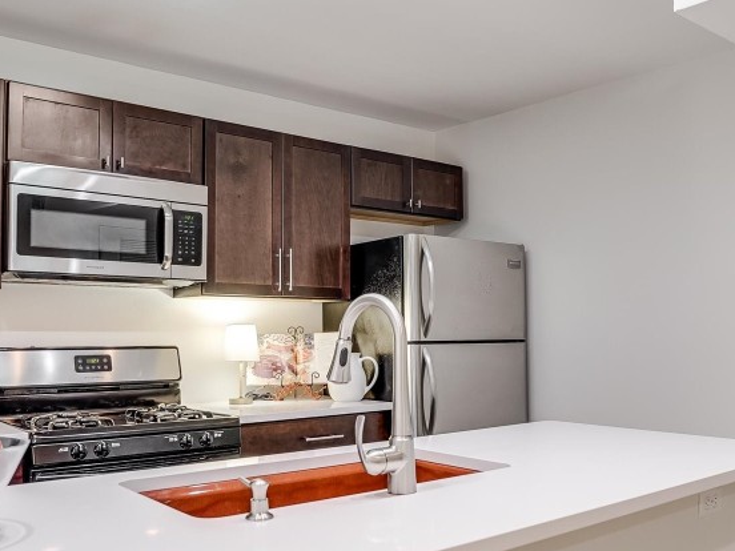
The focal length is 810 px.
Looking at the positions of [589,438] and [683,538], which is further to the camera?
[589,438]

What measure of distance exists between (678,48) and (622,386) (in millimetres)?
1527

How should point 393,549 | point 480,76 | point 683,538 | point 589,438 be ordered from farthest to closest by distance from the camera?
1. point 480,76
2. point 589,438
3. point 683,538
4. point 393,549

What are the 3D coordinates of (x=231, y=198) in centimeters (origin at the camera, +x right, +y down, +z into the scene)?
(-60, -34, 371)

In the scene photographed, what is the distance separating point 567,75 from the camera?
373 cm

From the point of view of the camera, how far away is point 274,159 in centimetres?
386

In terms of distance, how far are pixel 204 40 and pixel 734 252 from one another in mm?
2366

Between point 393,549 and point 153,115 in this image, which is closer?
point 393,549

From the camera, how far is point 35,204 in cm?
318

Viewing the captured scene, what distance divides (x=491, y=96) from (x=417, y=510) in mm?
3014

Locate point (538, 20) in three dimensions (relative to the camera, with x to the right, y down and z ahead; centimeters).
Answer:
(66, -98, 309)

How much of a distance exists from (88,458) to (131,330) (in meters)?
0.89

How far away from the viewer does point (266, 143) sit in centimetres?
384

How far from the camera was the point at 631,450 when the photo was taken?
204 cm

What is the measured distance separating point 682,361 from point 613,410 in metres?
0.44

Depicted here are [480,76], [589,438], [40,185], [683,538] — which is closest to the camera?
[683,538]

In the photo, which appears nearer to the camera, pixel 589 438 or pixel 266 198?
pixel 589 438

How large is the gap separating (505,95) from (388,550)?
3.23m

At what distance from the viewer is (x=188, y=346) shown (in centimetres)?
389

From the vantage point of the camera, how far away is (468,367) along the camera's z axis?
12.8 ft

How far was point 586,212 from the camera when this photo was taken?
3.90 metres

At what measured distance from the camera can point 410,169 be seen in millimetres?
4360

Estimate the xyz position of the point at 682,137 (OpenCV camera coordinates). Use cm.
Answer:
(140, -61, 348)
